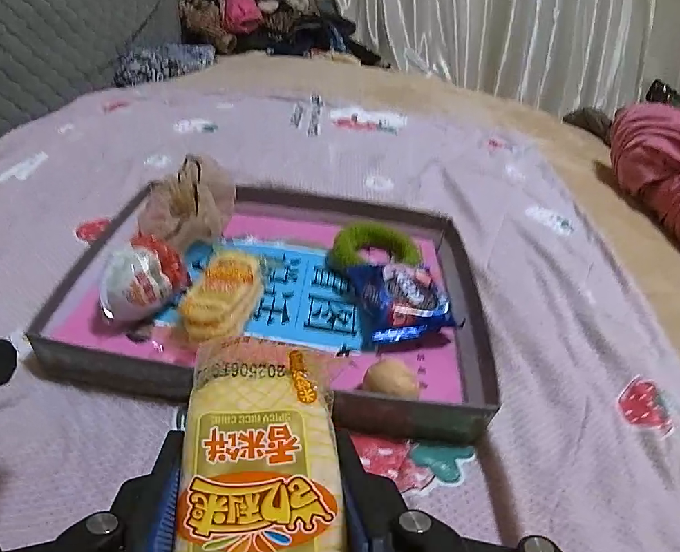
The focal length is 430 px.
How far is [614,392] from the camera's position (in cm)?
27.9

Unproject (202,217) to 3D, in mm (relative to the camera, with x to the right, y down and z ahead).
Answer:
(-110, -49, 334)

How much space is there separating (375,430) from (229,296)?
0.410 feet

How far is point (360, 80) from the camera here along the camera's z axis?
3.854 feet

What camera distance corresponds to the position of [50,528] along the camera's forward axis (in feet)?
0.474

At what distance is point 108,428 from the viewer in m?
0.208

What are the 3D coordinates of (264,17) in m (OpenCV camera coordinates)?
(-0.260, -1.105, 1.541)

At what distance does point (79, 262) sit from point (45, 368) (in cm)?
9.0

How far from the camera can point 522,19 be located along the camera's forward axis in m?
2.058

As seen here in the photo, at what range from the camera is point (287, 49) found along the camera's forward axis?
1.594 metres

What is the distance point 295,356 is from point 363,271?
20.7cm

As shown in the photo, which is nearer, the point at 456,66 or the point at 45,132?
the point at 45,132

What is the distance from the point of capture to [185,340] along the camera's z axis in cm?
26.3

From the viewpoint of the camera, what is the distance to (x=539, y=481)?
21.1cm

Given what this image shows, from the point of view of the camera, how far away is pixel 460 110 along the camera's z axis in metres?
1.023

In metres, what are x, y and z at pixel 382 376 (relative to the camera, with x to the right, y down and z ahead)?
(0.025, 0.056, 0.236)

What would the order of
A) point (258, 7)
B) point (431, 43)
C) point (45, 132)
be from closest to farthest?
1. point (45, 132)
2. point (258, 7)
3. point (431, 43)

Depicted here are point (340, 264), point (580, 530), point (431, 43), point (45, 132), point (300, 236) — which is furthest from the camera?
point (431, 43)

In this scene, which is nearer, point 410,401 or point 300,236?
point 410,401

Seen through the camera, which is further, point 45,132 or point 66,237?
point 45,132

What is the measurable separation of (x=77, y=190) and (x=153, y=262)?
25.2 cm

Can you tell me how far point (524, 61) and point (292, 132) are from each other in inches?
91.03

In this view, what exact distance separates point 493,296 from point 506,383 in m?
0.099
